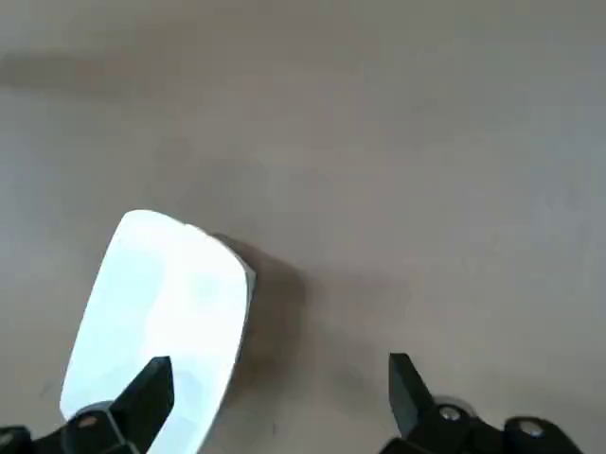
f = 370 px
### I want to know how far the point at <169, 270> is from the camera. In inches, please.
approximately 8.9 inches

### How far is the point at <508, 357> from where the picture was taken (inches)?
approximately 7.7 inches

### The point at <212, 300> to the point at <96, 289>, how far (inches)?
approximately 3.1 inches

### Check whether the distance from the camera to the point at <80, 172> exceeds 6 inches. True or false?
true

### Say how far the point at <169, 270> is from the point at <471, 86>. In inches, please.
approximately 8.3 inches

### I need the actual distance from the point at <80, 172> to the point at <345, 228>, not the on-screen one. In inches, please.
approximately 8.8 inches

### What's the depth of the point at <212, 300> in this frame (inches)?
approximately 8.3 inches

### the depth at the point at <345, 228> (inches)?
approximately 9.0 inches

